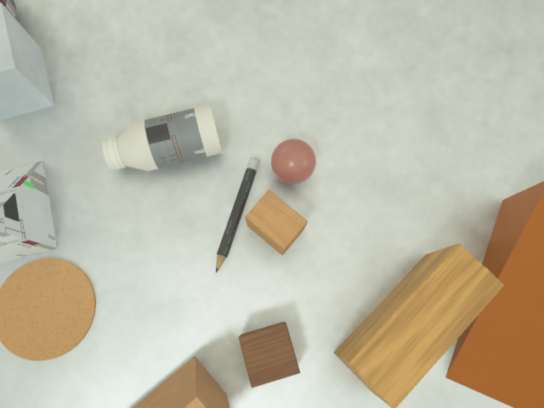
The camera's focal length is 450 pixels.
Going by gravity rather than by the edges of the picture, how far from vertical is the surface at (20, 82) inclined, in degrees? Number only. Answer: 0
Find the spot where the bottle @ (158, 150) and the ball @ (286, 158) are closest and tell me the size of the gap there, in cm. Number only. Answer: 4.7
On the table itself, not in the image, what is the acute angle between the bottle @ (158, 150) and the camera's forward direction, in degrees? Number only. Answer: 72
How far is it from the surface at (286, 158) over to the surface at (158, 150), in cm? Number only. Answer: 11.6
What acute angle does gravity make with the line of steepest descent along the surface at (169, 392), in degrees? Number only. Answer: 16
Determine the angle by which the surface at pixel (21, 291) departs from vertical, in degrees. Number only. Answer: 90
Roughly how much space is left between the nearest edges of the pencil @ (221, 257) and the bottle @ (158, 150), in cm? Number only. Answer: 2.7
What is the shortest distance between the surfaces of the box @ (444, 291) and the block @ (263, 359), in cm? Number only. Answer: 3.5
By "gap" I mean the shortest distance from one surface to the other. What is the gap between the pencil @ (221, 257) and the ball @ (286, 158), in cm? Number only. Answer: 1.4
